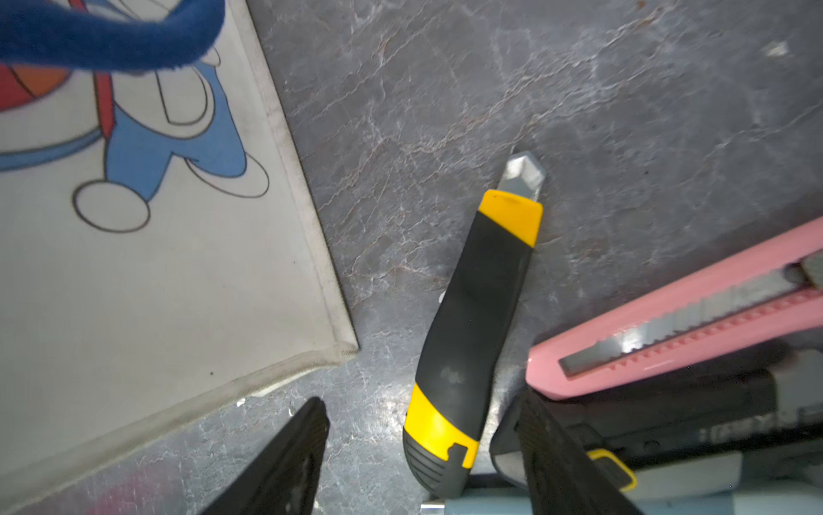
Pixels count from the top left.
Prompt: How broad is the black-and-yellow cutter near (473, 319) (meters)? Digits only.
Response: 0.035

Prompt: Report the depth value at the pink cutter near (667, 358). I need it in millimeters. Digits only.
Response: 117

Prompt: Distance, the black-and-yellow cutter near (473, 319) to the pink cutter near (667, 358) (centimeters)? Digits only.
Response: 7.8

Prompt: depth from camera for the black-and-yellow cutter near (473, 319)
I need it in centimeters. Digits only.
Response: 13.9

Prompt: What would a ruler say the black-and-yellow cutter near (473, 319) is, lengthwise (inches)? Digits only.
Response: 6.2

